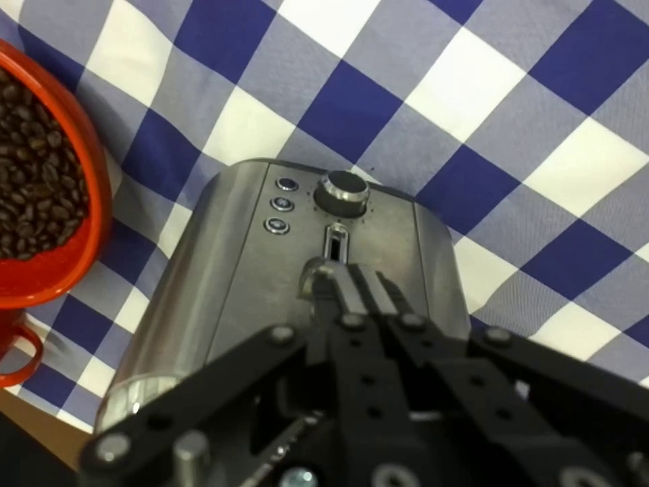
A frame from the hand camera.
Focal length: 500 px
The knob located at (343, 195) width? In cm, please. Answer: Maybe 2.5 cm.
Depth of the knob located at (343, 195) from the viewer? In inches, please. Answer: It's 9.5 in away.
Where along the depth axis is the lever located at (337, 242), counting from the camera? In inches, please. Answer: About 9.0 in.
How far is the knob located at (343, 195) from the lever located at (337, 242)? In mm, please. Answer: Just about 26 mm.
